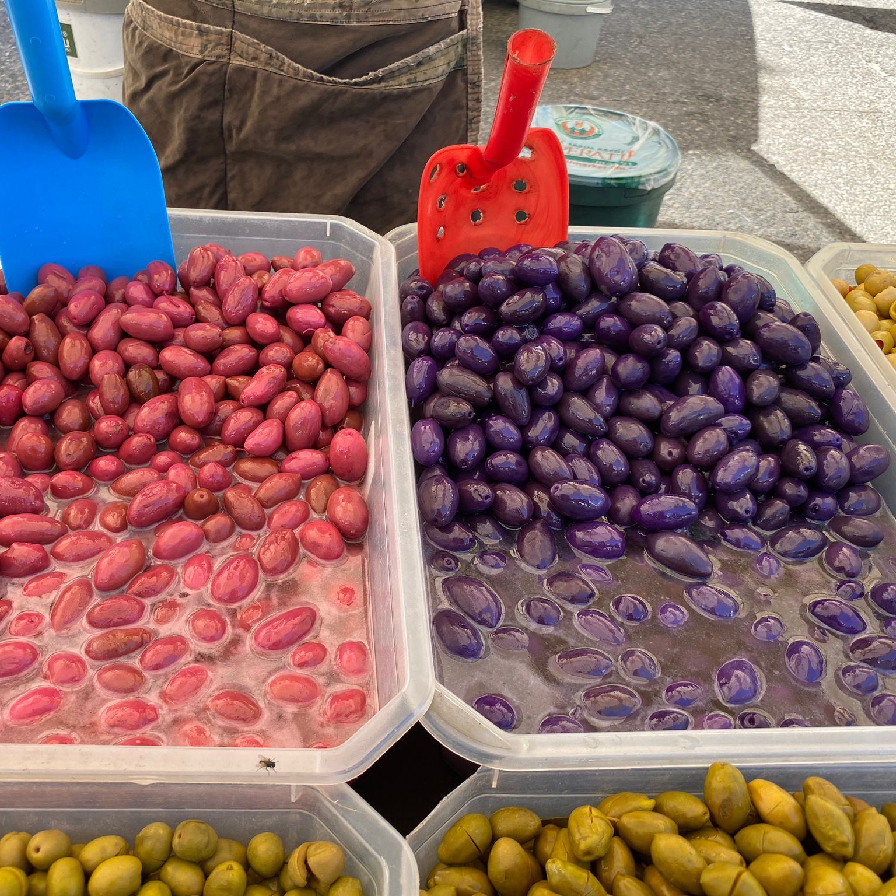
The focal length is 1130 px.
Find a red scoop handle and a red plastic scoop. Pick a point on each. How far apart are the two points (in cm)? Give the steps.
Red scoop handle: at (517, 97), depth ≈ 71.2 cm
Red plastic scoop: at (498, 172), depth ≈ 80.3 cm
Offset across the image ≈ 2.5 cm
Depth offset = 80.3 - 71.2 = 9.1 cm
Distance = sqrt(offset across the image^2 + depth offset^2) = sqrt(2.5^2 + 9.1^2) = 9.4 cm
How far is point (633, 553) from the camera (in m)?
0.68
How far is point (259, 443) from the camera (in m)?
0.69
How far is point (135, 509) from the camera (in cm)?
65.2
